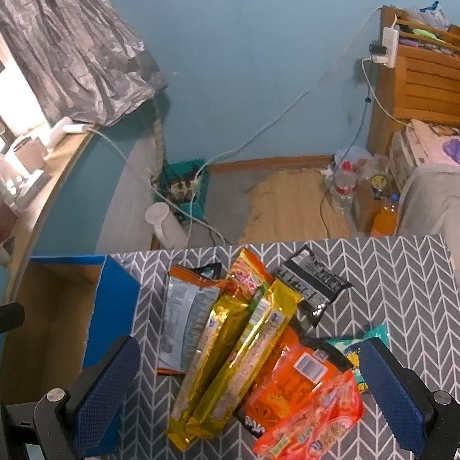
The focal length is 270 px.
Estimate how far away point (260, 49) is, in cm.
85.4
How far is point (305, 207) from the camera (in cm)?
131.4
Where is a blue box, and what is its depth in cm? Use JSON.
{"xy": [79, 302], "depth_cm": 42.4}
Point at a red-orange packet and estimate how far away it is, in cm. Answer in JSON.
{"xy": [300, 440], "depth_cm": 23.7}
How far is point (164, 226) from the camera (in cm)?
109.5
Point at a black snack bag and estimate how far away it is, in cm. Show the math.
Position in the image: (302, 270)
Edges: (283, 262), (330, 304)
Apparent span = √((330 − 283)² + (304 − 262)²) = 63 px
Real span ≈ 8.6 cm
Depth = focal length × real span ÷ apparent span = 270 × 8.6 ÷ 63 = 36.9 cm
